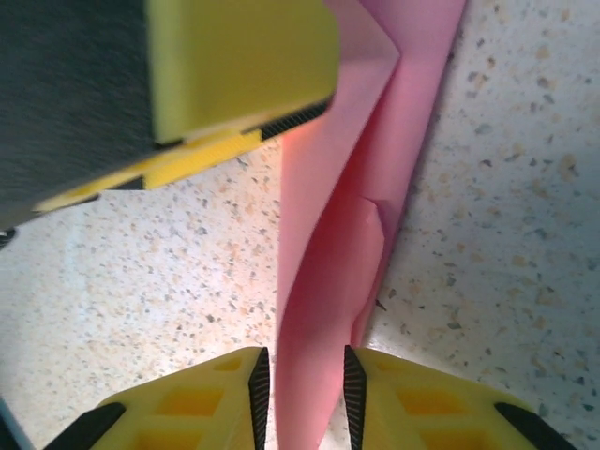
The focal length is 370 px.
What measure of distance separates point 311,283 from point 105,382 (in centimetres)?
16.9

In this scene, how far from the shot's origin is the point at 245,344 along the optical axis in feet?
0.47

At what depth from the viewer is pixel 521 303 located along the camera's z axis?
3.43 inches

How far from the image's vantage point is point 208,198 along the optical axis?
150 millimetres

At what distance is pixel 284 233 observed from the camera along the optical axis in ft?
0.42

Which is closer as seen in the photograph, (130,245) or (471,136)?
(471,136)

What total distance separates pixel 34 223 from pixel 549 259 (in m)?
0.31

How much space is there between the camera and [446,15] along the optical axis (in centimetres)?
9.2

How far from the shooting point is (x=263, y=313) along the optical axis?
0.14 meters

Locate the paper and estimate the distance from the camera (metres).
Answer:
(328,253), 0.115 metres

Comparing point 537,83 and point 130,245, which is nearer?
point 537,83

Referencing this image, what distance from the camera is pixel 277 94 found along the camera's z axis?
6.2cm

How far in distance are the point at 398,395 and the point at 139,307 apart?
0.16 metres

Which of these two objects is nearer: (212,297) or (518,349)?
(518,349)

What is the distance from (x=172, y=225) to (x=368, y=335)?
10.2cm

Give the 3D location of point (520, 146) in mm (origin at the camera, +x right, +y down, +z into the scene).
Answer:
(51, -19, 85)

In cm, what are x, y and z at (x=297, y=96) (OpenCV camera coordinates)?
(-0.1, -2.4, 6.5)

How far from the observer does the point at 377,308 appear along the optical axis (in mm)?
109
